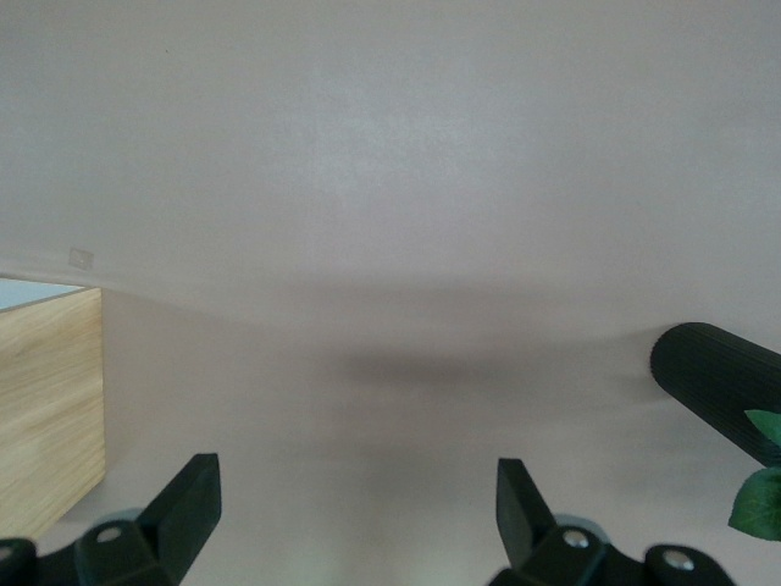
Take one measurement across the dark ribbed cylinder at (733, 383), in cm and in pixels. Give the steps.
Physical size ≈ 8.6 cm
Edge pixels: (705, 421), (761, 347)
Size in pixels = sqrt((761 - 705)^2 + (421 - 347)^2) = 93 px
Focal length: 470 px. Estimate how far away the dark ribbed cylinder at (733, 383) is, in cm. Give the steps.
Distance from the camera = focal length * physical size / size in pixels = 470 * 8.6 / 93 = 43.5 cm
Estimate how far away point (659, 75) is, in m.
0.499
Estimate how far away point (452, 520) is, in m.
0.609
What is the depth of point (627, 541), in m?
0.606
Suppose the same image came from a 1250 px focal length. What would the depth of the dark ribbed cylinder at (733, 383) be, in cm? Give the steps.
Distance from the camera = focal length * physical size / size in pixels = 1250 * 8.6 / 93 = 115.6 cm
